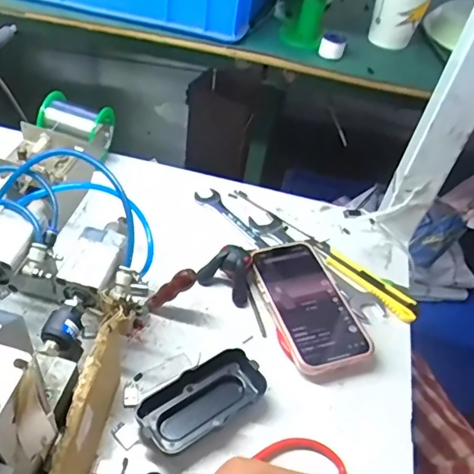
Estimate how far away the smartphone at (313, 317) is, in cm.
49.5
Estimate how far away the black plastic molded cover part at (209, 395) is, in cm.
41.6
